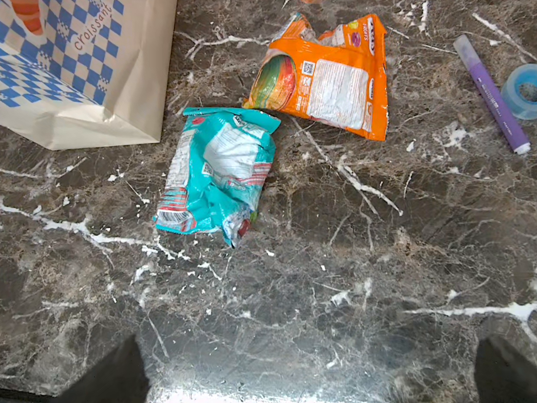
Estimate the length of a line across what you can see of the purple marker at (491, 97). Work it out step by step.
True size ≈ 13.3 cm
Edge pixels: (457, 38), (525, 153)
Size in pixels = √((525 - 457)² + (153 - 38)²) = 134 px
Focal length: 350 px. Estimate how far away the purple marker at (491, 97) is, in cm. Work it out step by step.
Depth = focal length · true size / size in pixels = 350 · 13.3 / 134 = 34.7 cm
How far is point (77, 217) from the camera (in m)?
0.41
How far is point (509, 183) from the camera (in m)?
0.34
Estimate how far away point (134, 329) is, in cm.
36.1
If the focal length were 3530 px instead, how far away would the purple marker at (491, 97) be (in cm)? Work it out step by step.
Depth = focal length · true size / size in pixels = 3530 · 13.3 / 134 = 350.4 cm
